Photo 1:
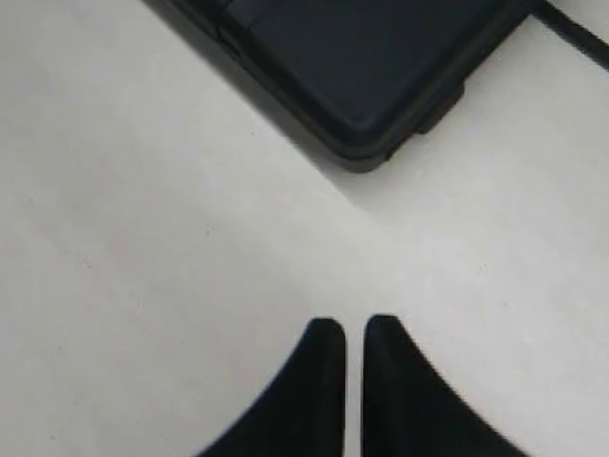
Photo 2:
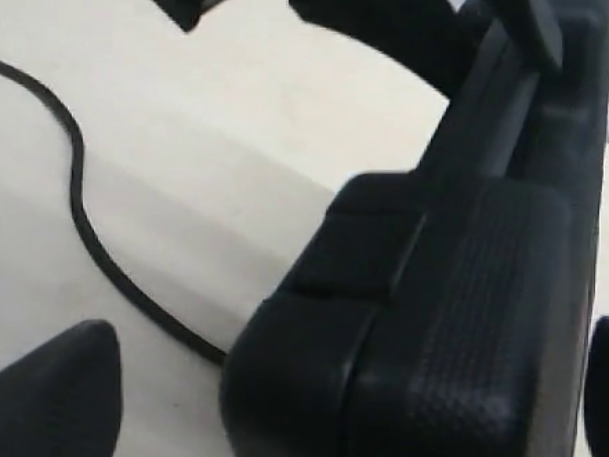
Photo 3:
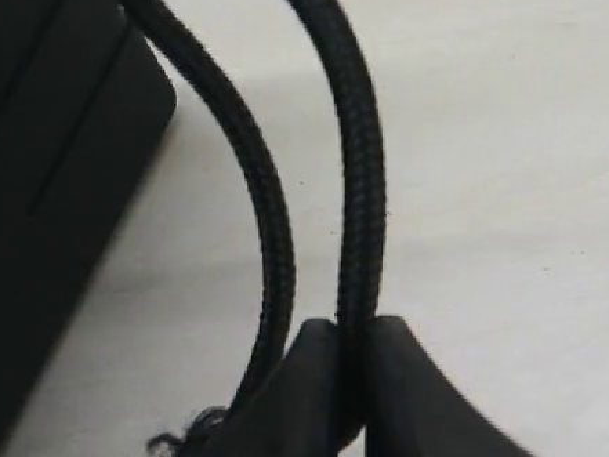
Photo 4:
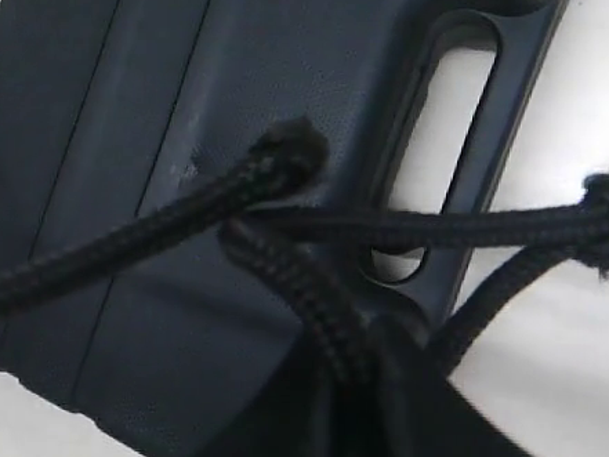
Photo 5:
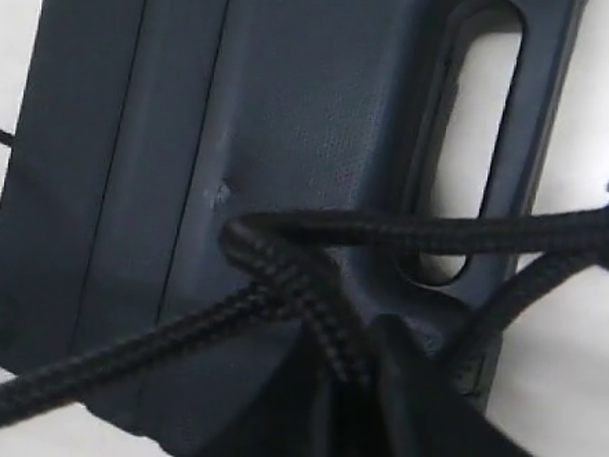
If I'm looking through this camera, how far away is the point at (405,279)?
22.6 centimeters, roughly.
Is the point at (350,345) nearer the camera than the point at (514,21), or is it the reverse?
The point at (350,345), by the look of it.
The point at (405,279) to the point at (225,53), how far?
Best guess: 10.3 centimeters.
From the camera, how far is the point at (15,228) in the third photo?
Approximately 23.3 centimeters.
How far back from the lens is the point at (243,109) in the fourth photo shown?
It's roughly 24.1 centimeters from the lens.
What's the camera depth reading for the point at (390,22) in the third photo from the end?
Estimated at 29.8 centimeters.
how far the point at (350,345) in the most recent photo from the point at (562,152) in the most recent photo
Approximately 17.5 centimeters.
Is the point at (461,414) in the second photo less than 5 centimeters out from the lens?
nope
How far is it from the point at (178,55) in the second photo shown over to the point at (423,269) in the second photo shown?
41.4 centimeters or so.
